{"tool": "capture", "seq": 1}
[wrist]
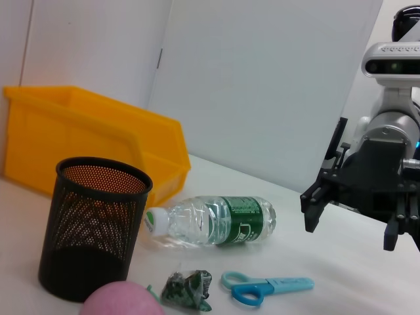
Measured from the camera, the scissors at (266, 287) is 429 millimeters away.
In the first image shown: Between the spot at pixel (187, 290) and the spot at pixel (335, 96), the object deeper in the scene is the spot at pixel (335, 96).
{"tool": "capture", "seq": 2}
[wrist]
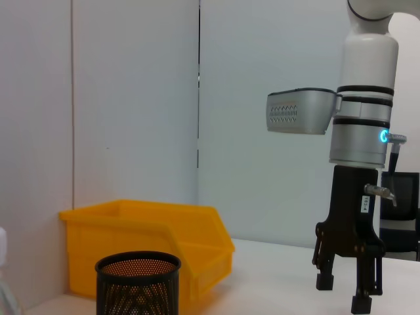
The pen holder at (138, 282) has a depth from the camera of 355 millimeters.
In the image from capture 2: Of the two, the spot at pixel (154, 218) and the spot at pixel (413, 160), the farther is the spot at pixel (413, 160).
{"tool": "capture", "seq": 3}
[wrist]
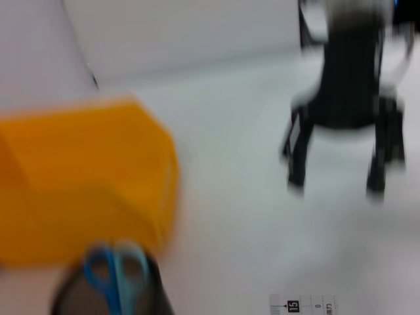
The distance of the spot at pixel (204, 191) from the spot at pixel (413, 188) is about 200 millimeters.
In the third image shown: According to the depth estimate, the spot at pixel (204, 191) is 418 millimeters from the camera.
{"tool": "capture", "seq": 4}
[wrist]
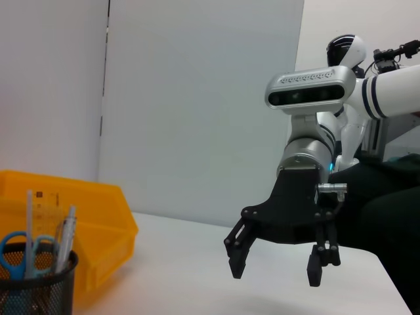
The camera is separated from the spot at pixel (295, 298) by 550 millimeters.
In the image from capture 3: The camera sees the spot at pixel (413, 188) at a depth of 376 millimeters.
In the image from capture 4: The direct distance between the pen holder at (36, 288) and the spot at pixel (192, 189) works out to 561 millimeters.
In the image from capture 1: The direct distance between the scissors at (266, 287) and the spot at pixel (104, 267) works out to 179 millimeters.
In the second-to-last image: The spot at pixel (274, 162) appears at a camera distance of 430 millimeters.
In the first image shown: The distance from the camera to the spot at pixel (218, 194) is 691 millimeters.
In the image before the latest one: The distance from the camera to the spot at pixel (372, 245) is 344 millimeters.
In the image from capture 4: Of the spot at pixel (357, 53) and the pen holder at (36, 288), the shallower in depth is the pen holder at (36, 288).
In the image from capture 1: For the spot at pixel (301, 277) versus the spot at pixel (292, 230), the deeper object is the spot at pixel (292, 230).
